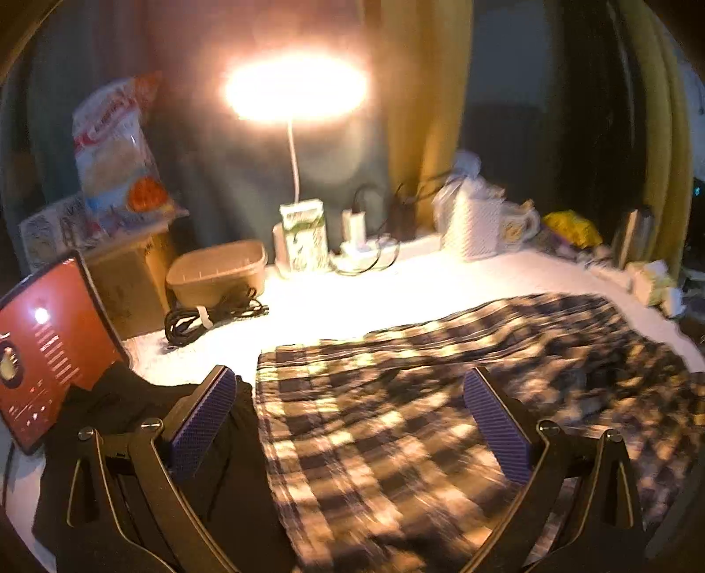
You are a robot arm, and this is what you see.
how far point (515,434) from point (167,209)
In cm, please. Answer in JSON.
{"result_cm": 47.8}
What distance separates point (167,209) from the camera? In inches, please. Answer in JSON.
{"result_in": 13.7}
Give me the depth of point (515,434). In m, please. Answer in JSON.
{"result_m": 0.062}
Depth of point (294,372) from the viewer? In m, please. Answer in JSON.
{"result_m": 0.259}
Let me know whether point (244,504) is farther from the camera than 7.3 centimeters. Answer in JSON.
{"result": true}
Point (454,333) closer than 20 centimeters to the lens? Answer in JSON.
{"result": false}
